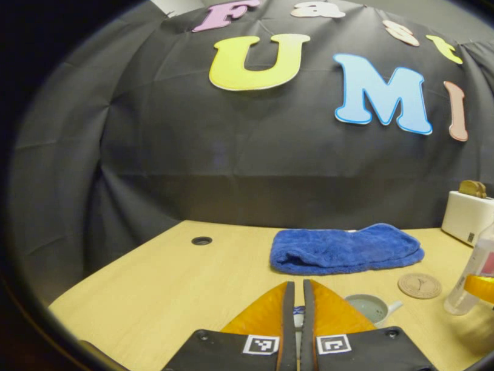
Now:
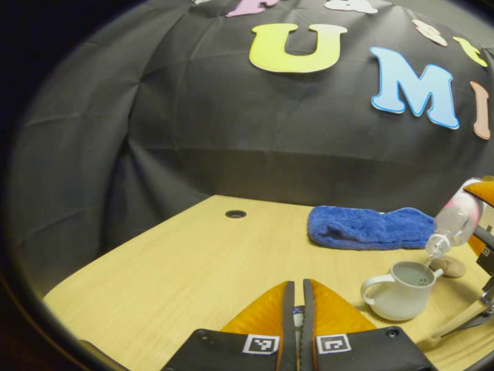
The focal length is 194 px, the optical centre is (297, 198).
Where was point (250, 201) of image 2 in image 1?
[218, 226]
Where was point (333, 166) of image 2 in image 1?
[298, 185]
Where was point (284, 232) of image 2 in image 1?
[247, 259]
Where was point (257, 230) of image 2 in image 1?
[221, 257]
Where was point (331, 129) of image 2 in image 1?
[293, 146]
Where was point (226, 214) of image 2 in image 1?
[192, 240]
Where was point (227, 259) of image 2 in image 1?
[188, 290]
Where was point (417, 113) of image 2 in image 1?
[385, 121]
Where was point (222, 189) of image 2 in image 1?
[192, 214]
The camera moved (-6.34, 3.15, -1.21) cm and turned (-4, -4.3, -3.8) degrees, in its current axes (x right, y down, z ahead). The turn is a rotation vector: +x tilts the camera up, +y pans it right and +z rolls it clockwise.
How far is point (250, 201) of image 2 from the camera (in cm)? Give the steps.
Match in image 1: (218, 226)
Lens distortion: too large to triangulate
Estimated depth ≈ 65.4 cm
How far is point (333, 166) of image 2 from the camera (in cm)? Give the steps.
Match in image 1: (298, 185)
Lens distortion: too large to triangulate
Estimated depth ≈ 60.8 cm
